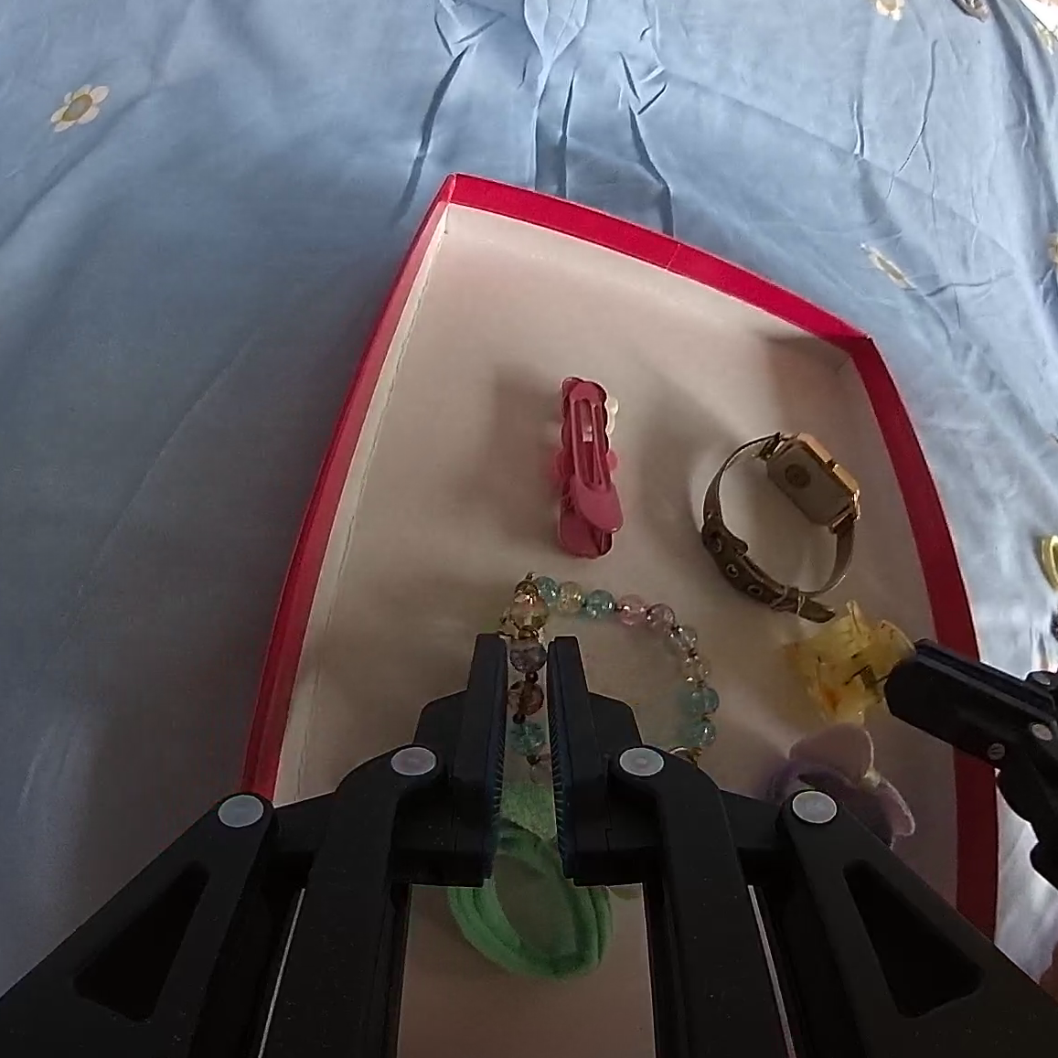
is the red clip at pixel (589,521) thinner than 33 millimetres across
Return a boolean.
True
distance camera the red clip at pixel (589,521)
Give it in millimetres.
148 millimetres
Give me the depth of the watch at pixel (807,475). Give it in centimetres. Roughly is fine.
18 centimetres
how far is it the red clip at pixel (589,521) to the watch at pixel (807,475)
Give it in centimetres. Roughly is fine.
9 centimetres
